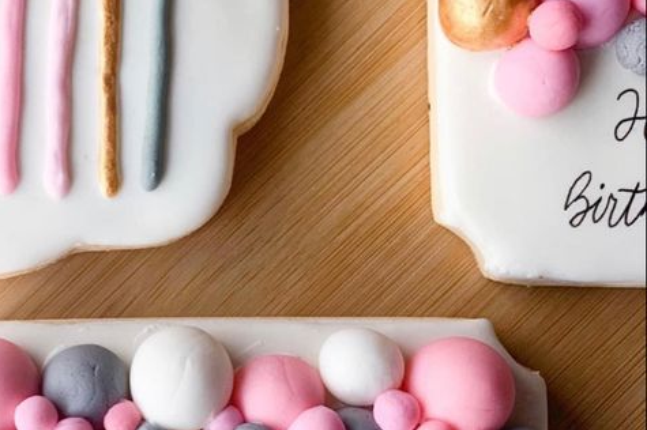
The fondant ball @ column 462, row 384 lies at roughly 26 centimeters from the camera.
